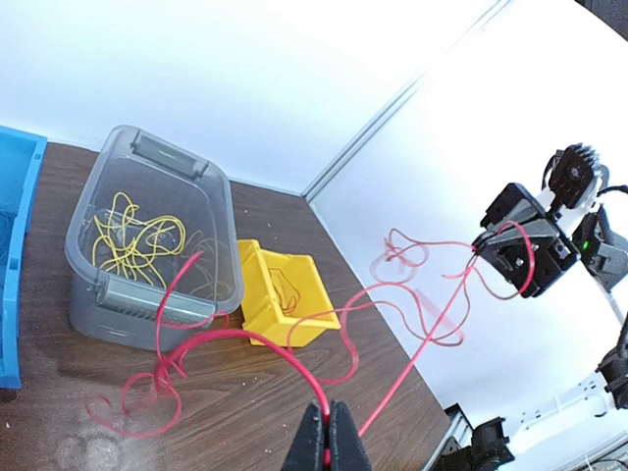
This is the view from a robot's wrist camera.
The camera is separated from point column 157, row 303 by 9.0 in.
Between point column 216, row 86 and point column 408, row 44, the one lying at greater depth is point column 408, row 44.
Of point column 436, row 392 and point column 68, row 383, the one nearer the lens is point column 68, row 383.
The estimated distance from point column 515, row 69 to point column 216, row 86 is 27.3 in.
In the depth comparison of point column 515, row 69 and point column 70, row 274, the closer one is point column 70, row 274.
